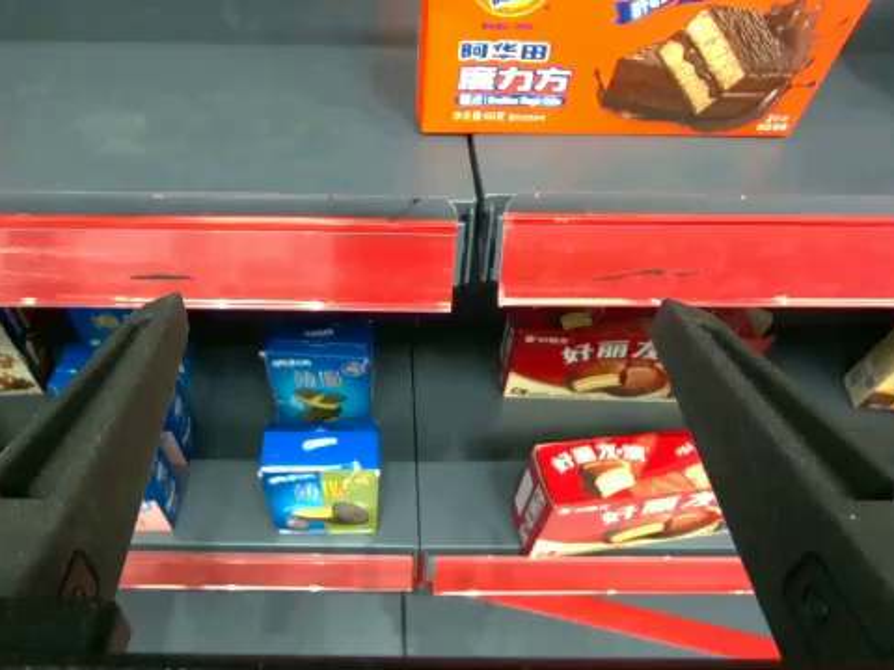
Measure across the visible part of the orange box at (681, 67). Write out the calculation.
Physical size ≈ 17.3 cm
Edges: (419, 67), (829, 67)
Size in the image = 829 − 419 = 410 px
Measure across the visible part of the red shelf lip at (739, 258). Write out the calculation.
Physical size ≈ 4.0 cm
Edges: (739, 214), (739, 306)
Size in the image = 306 − 214 = 92 px
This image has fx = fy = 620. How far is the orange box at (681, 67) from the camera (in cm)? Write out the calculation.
Distance from the camera = focal length × physical size / size in the image = 620 × 17.3 / 410 = 26.2 cm
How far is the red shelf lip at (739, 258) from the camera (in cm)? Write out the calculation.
Distance from the camera = focal length × physical size / size in the image = 620 × 4.0 / 92 = 27.0 cm
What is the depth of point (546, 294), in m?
0.264
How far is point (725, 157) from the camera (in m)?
0.275
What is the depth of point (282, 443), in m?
0.486
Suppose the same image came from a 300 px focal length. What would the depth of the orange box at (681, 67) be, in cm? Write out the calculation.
Distance from the camera = focal length × physical size / size in the image = 300 × 17.3 / 410 = 12.7 cm
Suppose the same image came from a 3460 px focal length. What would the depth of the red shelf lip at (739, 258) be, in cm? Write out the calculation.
Distance from the camera = focal length × physical size / size in the image = 3460 × 4.0 / 92 = 150.4 cm
